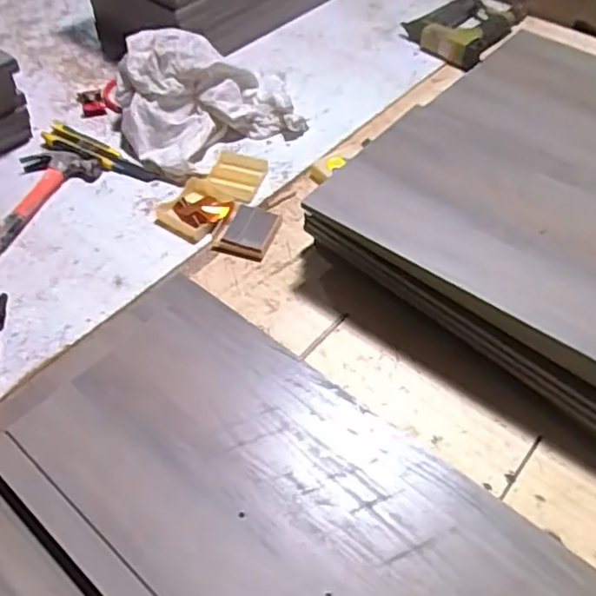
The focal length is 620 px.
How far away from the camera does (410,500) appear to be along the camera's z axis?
0.537 metres

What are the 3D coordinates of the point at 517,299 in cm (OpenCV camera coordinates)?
(20.1, 0.1, 56.8)

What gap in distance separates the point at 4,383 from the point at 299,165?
1.504ft

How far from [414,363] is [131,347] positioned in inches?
11.45

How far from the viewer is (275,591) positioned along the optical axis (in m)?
0.487

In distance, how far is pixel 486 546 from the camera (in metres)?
0.515

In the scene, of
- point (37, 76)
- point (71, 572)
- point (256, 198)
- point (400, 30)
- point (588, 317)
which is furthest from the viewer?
point (400, 30)

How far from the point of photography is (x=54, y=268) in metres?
0.713

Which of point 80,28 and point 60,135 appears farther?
point 80,28

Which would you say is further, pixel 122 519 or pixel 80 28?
pixel 80 28

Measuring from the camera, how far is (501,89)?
97.1 cm

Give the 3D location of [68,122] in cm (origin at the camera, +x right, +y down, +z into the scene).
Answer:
(-32.4, -24.7, 87.4)

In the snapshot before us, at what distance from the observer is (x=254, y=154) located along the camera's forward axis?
2.745 feet

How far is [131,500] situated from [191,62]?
0.553 m

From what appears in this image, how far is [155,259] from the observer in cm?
72.2

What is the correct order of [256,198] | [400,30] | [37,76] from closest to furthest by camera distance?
[256,198]
[37,76]
[400,30]

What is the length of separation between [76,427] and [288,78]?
0.604 m

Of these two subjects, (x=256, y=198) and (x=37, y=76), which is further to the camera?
(x=37, y=76)

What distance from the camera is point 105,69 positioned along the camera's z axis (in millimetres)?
927

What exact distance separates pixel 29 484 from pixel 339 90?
687 mm

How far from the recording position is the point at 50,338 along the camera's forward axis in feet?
2.146

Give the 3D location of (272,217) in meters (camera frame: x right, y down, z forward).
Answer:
(-0.031, -0.098, 0.752)

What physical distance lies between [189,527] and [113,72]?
2.259ft
